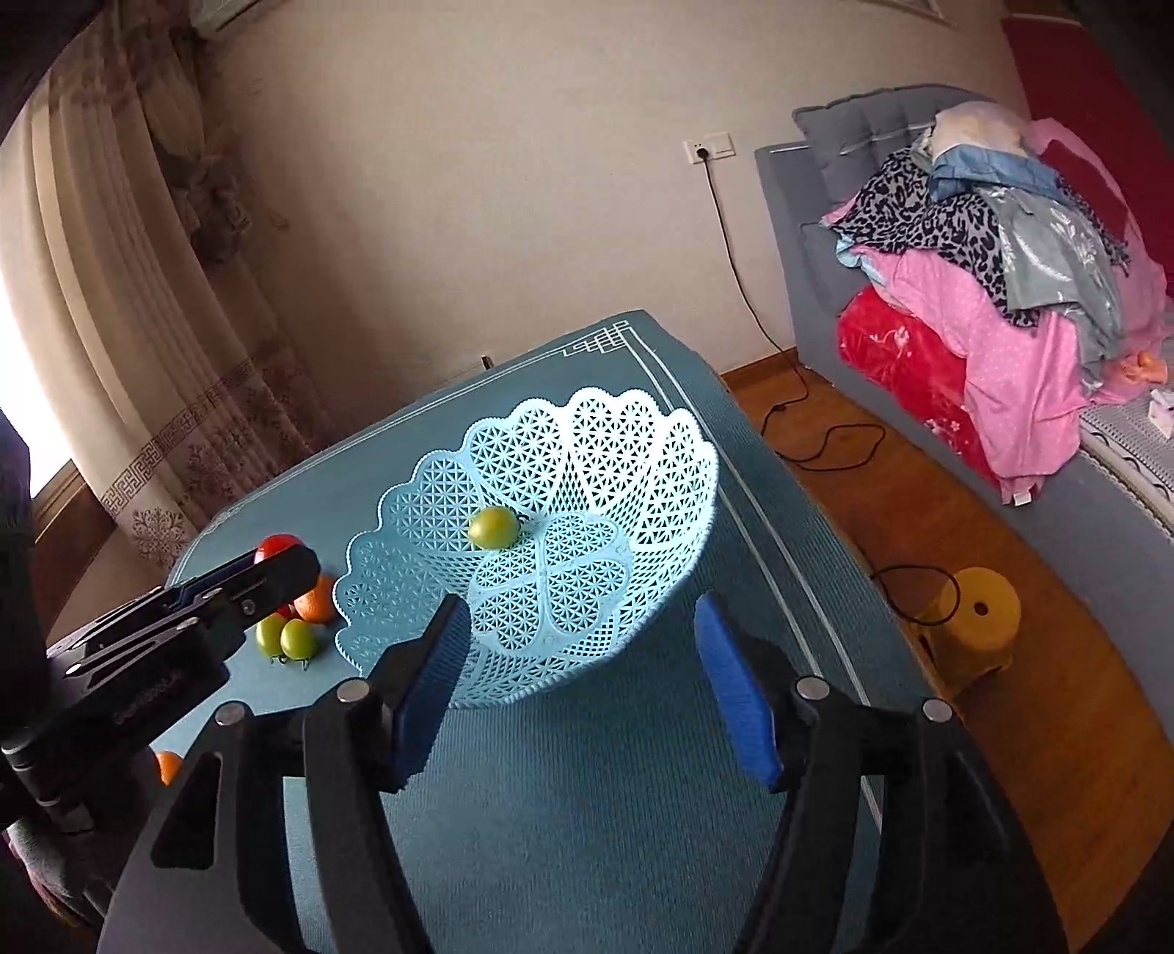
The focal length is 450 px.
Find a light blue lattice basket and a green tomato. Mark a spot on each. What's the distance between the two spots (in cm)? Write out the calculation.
Light blue lattice basket: pixel (609, 485), depth ≈ 28.6 cm
Green tomato: pixel (495, 528), depth ≈ 27.9 cm
Gap in the image plane ≈ 7.6 cm
Depth gap = 28.6 − 27.9 = 0.7 cm
Total distance = √(gap in the image plane² + depth gap²) = √(7.6² + 0.7²) = 7.6 cm
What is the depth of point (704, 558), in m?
0.24
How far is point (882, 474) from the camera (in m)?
1.10
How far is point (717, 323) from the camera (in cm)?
153.1
